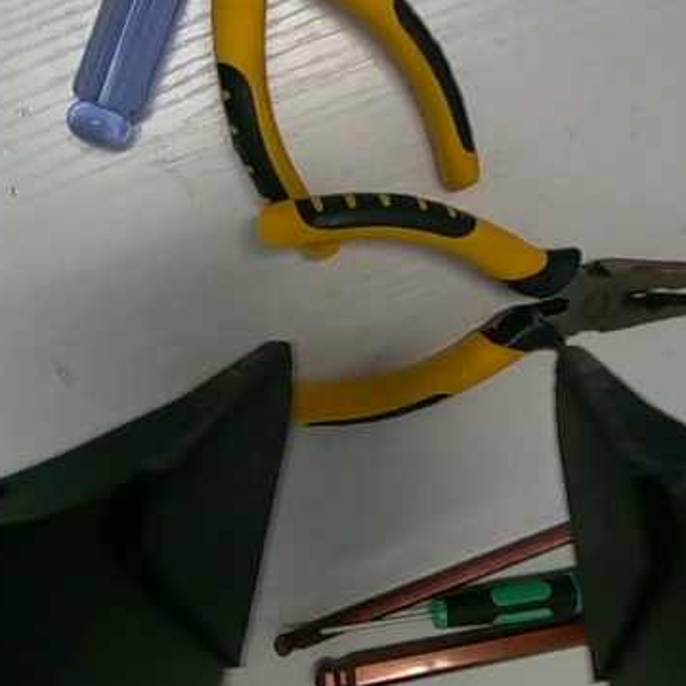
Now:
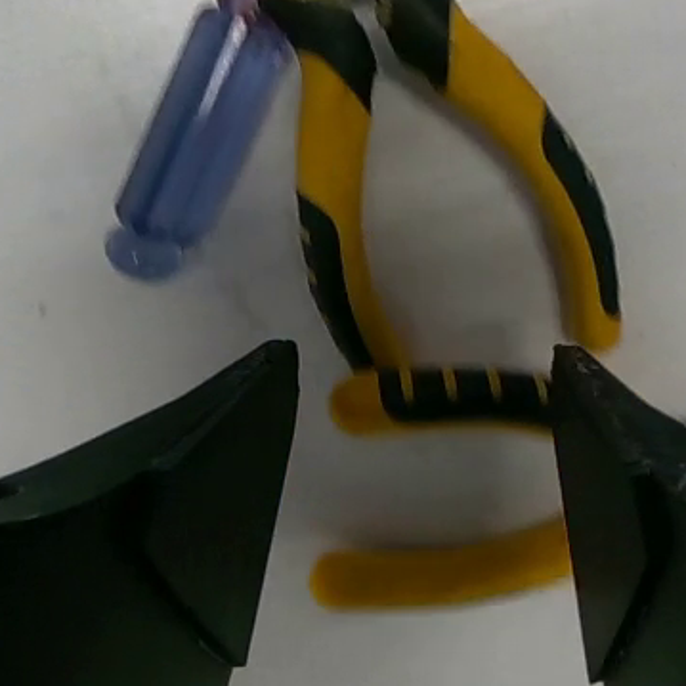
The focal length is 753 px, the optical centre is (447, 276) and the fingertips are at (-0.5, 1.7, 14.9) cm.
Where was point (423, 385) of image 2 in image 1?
[329, 202]
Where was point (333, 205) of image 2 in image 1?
[246, 68]
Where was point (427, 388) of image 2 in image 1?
[332, 204]
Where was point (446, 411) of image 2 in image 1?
[349, 219]
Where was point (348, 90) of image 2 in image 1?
out of view
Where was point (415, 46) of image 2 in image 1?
out of view
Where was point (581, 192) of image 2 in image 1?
[430, 50]
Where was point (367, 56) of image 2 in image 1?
out of view
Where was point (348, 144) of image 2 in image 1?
[253, 19]
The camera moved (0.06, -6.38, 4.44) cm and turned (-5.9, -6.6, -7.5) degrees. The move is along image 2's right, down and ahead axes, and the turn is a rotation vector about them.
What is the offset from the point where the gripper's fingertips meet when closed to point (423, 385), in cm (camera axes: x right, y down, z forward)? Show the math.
Match in image 1: (329, 202)
Lens distortion: small
Without the rotation = (329, 202) rotated by (5.9, 6.6, 7.5) degrees = (431, 115)
Shift in y = 115 - 385 = -270 px
Pixels from centre = 115 - 276 = -161 px
Depth = (focal length * move down - pixels from centre * move ahead) / shift = (753 * (-6.38) - (-161) * 4.44) / (-270) = (-4804.14 - (-714.84)) / (-270) = -4089.3 / (-270) = 15.1 cm
Right of the camera = (x - centre x) * depth / focal length = (423 - 447) * 15.1 / 753 = -0.5 cm
Down from the camera = (y - centre y) * depth / focal length = (385 - 276) * 15.1 / 753 = 2.2 cm
From the fingertips = (right, down, depth) - fingertips = (-0.5, 2.2, 15.1) - (-0.5, 1.7, 14.9) = (0.0, 0.5, 0.2) cm
Would the fingertips close on that exact spot? yes
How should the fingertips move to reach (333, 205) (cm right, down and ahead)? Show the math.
Match in image 1: (246, 68)
Lens distortion: small
Without the rotation = (246, 68) rotated by (5.9, 6.6, 7.5) degrees = (365, -32)
Shift in y = -32 - 205 = -237 px
Pixels from centre = -32 - 276 = -308 px
Depth = (focal length * move down - pixels from centre * move ahead) / shift = (753 * (-6.38) - (-308) * 4.44) / (-237) = (-4804.14 - (-1367.52)) / (-237) = -3436.62 / (-237) = 14.5 cm
Right of the camera = (x - centre x) * depth / focal length = (333 - 447) * 14.5 / 753 = -2.2 cm
Down from the camera = (y - centre y) * depth / focal length = (205 - 276) * 14.5 / 753 = -1.4 cm
From the fingertips = (right, down, depth) - fingertips = (-2.2, -1.4, 14.5) - (-0.5, 1.7, 14.9) = (-1.7, -3.1, -0.4) cm
Would the fingertips close on that exact spot? no
